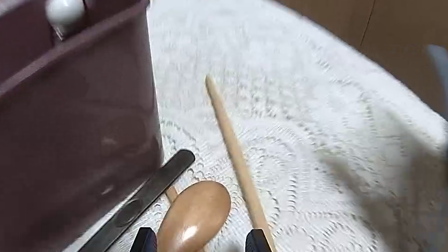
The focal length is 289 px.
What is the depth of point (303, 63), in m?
0.23
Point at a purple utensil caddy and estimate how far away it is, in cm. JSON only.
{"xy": [11, 180], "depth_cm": 9.7}
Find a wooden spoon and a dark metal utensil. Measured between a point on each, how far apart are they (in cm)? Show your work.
Wooden spoon: pixel (194, 222), depth ≈ 13.9 cm
Dark metal utensil: pixel (133, 208), depth ≈ 15.3 cm
Difference across the image ≈ 3.4 cm
Depth difference = 15.3 − 13.9 = 1.4 cm
Distance = √(difference across the image² + depth difference²) = √(3.4² + 1.4²) = 3.7 cm
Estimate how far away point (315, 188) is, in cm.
16.3
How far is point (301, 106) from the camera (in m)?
0.20
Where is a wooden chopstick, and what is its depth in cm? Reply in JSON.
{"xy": [236, 157], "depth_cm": 17.7}
